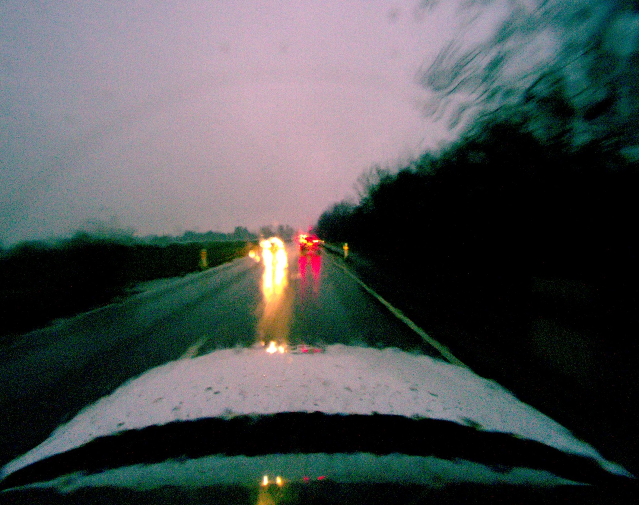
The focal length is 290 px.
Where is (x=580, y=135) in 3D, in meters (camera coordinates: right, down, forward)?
(7.01, -3.11, 8.19)

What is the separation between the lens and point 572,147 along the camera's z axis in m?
7.93

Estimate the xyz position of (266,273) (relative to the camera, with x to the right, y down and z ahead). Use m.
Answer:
(-2.25, 0.89, 12.40)

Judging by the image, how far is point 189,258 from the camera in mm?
35844

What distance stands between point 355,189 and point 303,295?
36.0 metres

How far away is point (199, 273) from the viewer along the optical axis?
43.5ft

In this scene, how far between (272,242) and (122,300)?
29.1 meters

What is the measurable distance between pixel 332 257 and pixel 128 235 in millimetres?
12327

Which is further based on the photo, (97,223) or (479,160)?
(97,223)

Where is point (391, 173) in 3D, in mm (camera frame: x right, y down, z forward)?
(4764, -5204, 19564)

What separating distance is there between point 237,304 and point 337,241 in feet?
46.8

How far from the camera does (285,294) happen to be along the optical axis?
786 centimetres

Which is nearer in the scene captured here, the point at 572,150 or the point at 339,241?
the point at 572,150

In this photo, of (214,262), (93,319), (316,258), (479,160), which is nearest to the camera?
(93,319)

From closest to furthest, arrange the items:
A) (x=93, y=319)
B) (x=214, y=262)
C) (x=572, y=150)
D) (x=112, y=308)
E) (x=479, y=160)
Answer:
1. (x=93, y=319)
2. (x=112, y=308)
3. (x=572, y=150)
4. (x=479, y=160)
5. (x=214, y=262)

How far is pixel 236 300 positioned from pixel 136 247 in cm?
1054

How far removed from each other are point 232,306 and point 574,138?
10.3 m

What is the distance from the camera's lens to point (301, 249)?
24.6 m

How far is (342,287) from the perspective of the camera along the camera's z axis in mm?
8879

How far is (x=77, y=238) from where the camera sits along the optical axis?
515 inches

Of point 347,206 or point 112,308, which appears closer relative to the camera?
point 112,308

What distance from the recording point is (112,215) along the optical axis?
1366 centimetres

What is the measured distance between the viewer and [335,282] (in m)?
9.71
